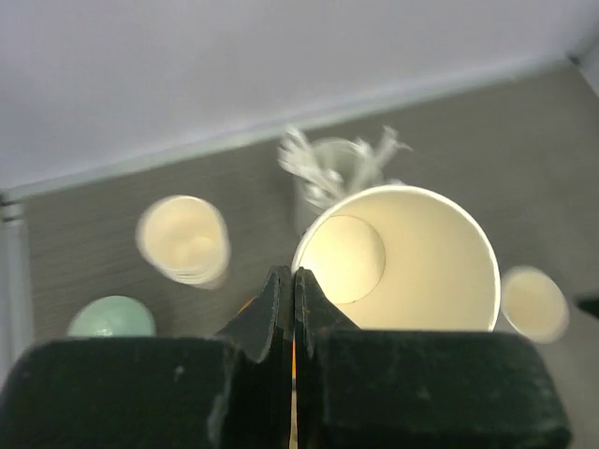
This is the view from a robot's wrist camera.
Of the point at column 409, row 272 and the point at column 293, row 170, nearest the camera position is the point at column 409, row 272.
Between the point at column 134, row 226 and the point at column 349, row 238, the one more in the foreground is the point at column 349, row 238.
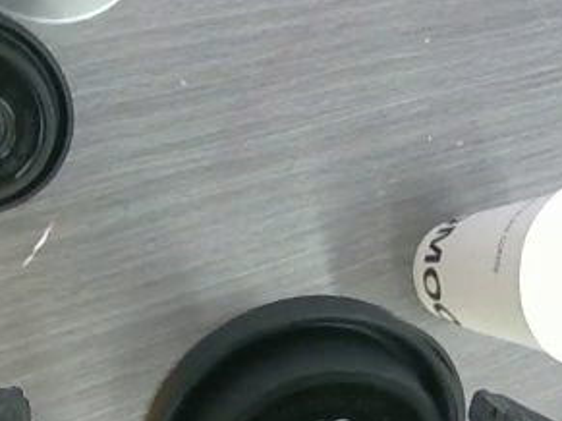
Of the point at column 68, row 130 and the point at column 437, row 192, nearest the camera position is the point at column 68, row 130.
